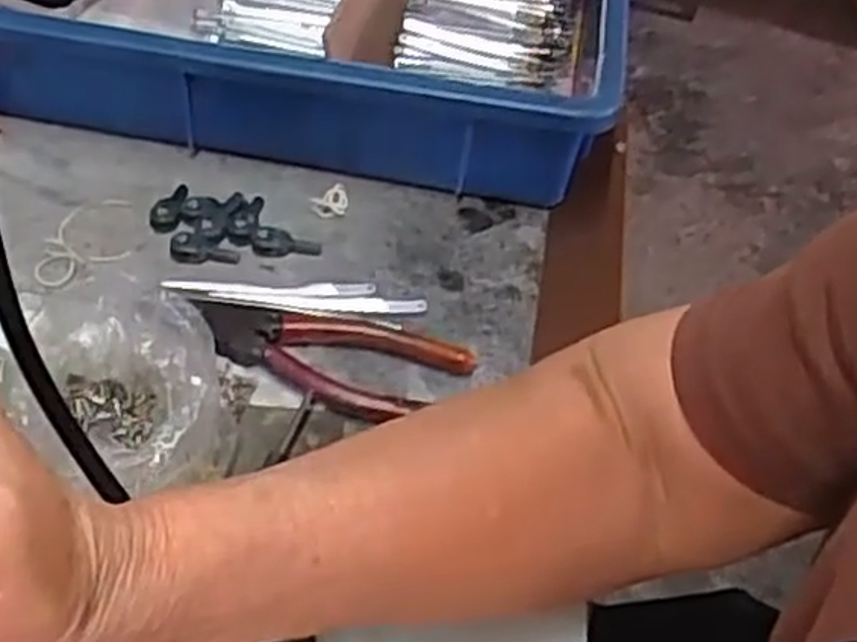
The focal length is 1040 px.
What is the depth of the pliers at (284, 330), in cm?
46.2
